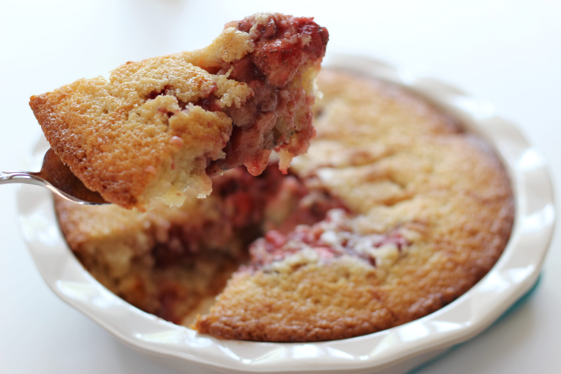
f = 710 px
- From the camera, how far is the baked cobbler crust at <336, 226>?
- 34.8 cm
